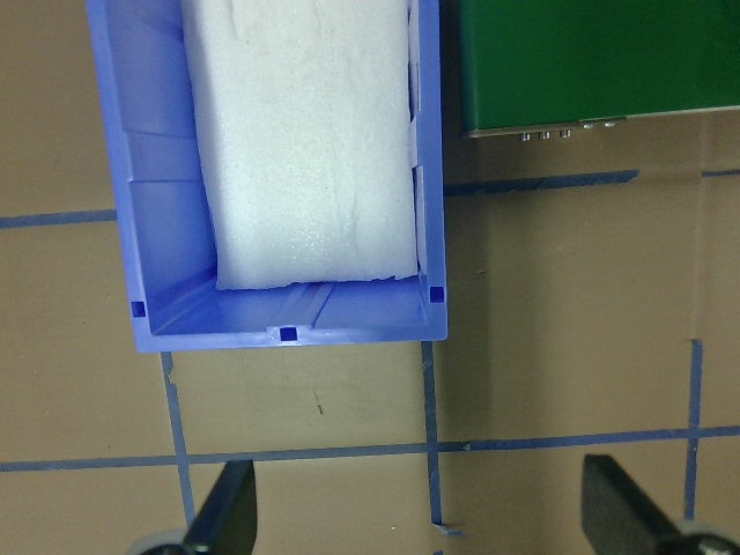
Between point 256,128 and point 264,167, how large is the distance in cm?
2.9

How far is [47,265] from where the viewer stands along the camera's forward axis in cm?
47.5

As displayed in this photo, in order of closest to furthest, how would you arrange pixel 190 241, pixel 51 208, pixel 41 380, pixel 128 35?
pixel 128 35
pixel 190 241
pixel 51 208
pixel 41 380

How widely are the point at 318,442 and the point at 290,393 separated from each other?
0.054 metres

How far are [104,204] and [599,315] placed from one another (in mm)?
440

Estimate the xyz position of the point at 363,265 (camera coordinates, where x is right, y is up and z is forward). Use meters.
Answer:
(-0.008, 0.011, 0.431)

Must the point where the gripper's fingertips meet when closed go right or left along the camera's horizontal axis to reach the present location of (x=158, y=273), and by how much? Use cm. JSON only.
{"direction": "left", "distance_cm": 15.5}

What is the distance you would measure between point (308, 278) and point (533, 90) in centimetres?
21.7

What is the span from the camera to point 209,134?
1.351ft

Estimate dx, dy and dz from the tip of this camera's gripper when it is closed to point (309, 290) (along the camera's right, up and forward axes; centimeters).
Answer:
(-6.3, 4.9, 26.2)

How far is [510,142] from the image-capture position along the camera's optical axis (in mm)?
440

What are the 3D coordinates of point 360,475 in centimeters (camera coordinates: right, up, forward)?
(-1.2, -18.6, 50.8)

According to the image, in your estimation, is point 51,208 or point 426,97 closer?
point 426,97

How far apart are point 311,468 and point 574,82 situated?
0.395 meters

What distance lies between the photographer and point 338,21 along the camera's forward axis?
0.394 m

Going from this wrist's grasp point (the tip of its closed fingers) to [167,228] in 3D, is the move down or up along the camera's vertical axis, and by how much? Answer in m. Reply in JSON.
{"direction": "up", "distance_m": 0.093}

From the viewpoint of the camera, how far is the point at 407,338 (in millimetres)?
338

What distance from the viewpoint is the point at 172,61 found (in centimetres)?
38.7

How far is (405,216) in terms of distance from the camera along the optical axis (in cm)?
42.1

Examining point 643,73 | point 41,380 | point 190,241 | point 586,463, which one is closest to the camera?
point 586,463

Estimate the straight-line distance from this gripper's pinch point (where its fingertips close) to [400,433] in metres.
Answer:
0.348

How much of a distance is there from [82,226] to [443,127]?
32.1cm

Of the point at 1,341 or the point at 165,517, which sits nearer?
the point at 1,341

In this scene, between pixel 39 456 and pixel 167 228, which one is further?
pixel 39 456

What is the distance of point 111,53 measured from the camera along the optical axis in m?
0.310

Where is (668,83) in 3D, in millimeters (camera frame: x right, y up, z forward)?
(198, 131, 358)

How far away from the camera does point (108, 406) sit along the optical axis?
50.1 centimetres
